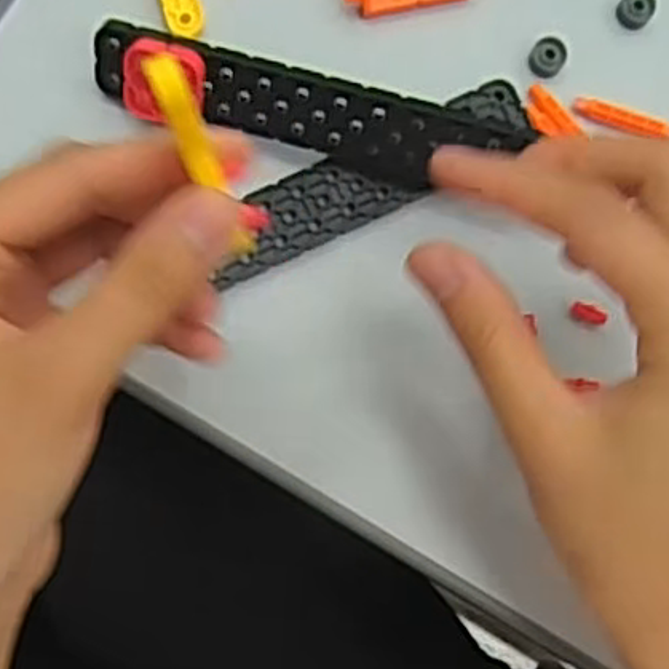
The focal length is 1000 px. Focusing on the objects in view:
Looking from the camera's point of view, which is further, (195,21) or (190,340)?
(195,21)

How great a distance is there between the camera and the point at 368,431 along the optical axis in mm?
337

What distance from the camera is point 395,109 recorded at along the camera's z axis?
329mm

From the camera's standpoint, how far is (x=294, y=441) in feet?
1.099

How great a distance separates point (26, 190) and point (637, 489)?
0.169 metres

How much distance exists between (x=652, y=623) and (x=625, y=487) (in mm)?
39

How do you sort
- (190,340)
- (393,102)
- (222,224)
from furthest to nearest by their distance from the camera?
(393,102) > (190,340) > (222,224)

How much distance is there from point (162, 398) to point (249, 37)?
12.8 centimetres

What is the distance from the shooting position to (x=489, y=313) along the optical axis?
268mm

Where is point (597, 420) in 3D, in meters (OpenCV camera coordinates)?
(0.067, 0.022, 0.252)

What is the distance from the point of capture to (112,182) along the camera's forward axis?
25.8 centimetres

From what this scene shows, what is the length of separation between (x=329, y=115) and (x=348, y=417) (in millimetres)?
99

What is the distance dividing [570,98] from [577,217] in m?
0.121

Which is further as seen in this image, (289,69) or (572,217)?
(289,69)

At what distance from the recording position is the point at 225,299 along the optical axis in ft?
1.102

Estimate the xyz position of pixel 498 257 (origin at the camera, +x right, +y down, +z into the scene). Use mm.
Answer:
(56, -25, 345)

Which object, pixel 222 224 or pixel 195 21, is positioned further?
pixel 195 21

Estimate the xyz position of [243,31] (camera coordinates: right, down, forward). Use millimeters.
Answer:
(-31, -103, 354)

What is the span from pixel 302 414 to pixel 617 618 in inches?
4.90

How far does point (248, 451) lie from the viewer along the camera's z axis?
332 millimetres

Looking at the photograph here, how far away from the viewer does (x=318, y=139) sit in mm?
340

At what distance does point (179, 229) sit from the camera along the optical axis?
0.802 feet

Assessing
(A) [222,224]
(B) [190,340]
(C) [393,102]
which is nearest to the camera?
(A) [222,224]
